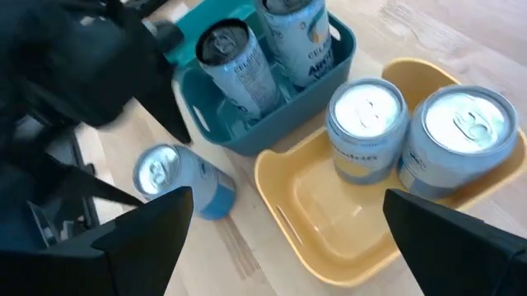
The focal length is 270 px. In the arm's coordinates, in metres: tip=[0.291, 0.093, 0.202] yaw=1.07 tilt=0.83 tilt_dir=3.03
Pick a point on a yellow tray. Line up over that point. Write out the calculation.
Yellow tray: pixel (330, 230)
Where the gripper would land: (346, 235)
Error right in the image ≈ -0.016 m
Error up in the image ≈ 0.006 m
Image right, in the arm's axes = (cos(yaw), sin(yaw)) = (cos(1.07), sin(1.07)) = (0.480, 0.877)
Image up, in the arm's axes = (-sin(yaw), cos(yaw)) = (-0.877, 0.480)
Move = error right · image right + error up · image up = -0.016 · (0.480, 0.877) + 0.006 · (-0.877, 0.480) = (-0.013, -0.011) m
Goal = tip + move = (0.291, 0.093) + (-0.013, -0.011) = (0.278, 0.082) m
Distance to move = √((-0.013)² + (-0.011)²) = 0.017 m
Lined up to begin with (within 0.02 m)? 0.017 < 0.02, so yes
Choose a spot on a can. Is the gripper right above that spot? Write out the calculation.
Can: pixel (178, 178)
Where the gripper would land: (346, 235)
Error right in the image ≈ -0.133 m
Error up in the image ≈ 0.046 m
Image right, in the arm's axes = (cos(yaw), sin(yaw)) = (cos(1.07), sin(1.07)) = (0.480, 0.877)
Image up, in the arm's axes = (-sin(yaw), cos(yaw)) = (-0.877, 0.480)
Move = error right · image right + error up · image up = -0.133 · (0.480, 0.877) + 0.046 · (-0.877, 0.480) = (-0.104, -0.095) m
Goal = tip + move = (0.291, 0.093) + (-0.104, -0.095) = (0.187, -0.002) m
Distance to move = √((-0.104)² + (-0.095)²) = 0.141 m
Lined up (within 0.02 m)? 0.141 ≥ 0.02, so no
